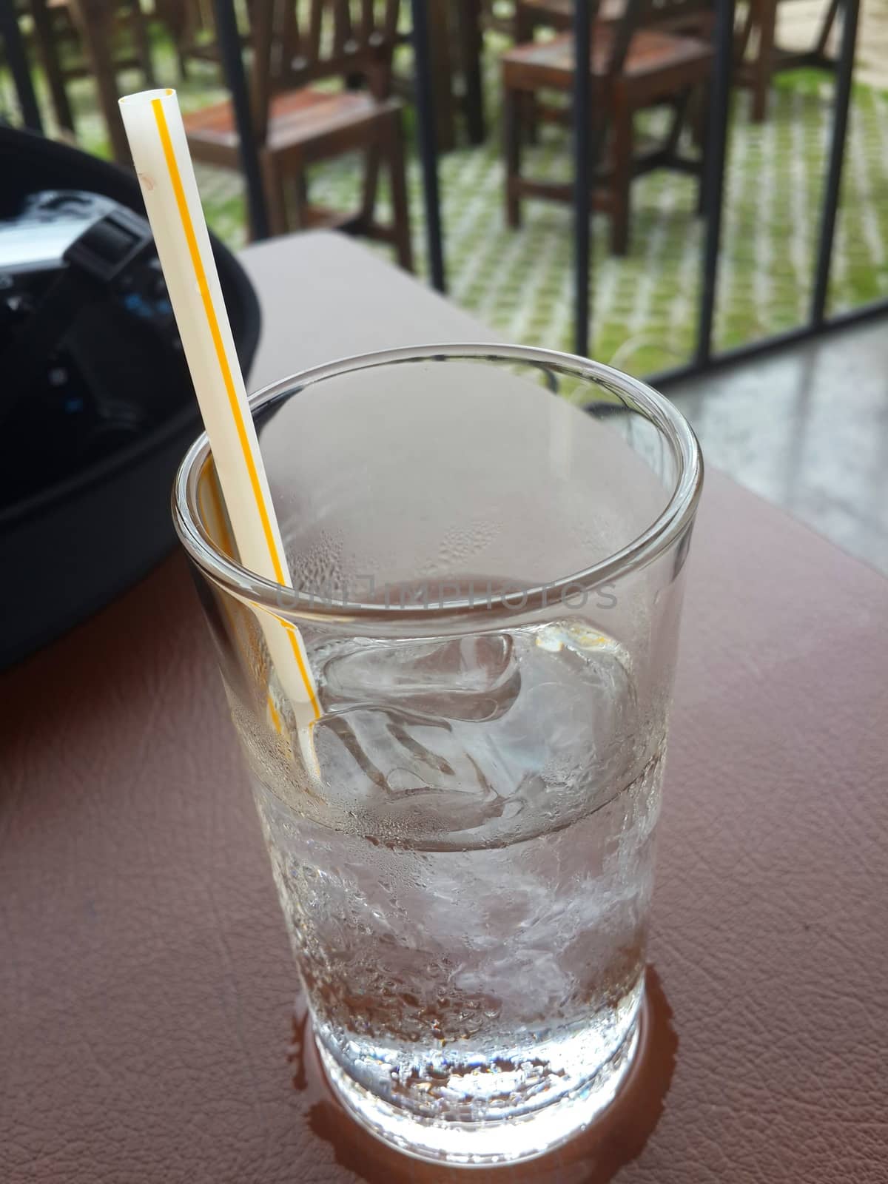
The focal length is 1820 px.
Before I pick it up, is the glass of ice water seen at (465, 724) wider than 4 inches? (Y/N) N
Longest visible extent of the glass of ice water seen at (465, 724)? My estimate is 5.1 inches.
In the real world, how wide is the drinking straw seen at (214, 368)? Somewhere near 0.3 inches.
